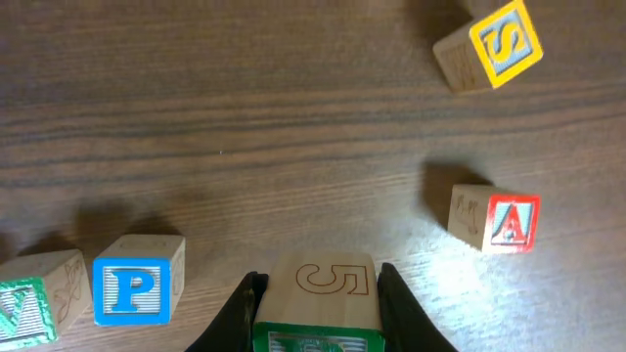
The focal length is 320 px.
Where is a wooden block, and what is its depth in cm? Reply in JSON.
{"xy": [325, 282], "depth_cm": 8.5}
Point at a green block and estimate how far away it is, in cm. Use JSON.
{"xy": [27, 308], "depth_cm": 12.7}
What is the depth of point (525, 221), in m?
0.16
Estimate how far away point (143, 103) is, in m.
0.15
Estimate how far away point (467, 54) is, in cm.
15.0
